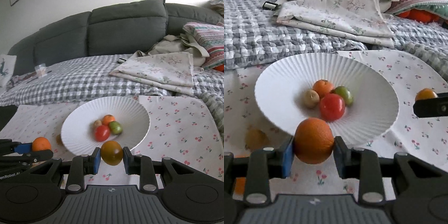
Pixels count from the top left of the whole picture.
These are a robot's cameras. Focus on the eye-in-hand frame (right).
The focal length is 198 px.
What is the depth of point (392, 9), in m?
0.600
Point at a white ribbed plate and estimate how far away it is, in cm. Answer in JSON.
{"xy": [370, 80], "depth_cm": 33.3}
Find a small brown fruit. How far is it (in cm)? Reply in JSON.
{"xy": [256, 137], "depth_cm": 23.0}
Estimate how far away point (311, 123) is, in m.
0.142
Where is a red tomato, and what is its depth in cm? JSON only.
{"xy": [332, 107], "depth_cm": 27.3}
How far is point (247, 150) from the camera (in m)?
0.233
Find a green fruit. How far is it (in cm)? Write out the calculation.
Position in the image: (345, 93)
Opposite edges: (336, 87), (352, 102)
Apparent size = √((352 − 336)² + (102 − 87)²) = 22 px
Actual size ≈ 3.4 cm
Distance = focal length × actual size ÷ apparent size = 198 × 3.4 ÷ 22 = 30.6 cm
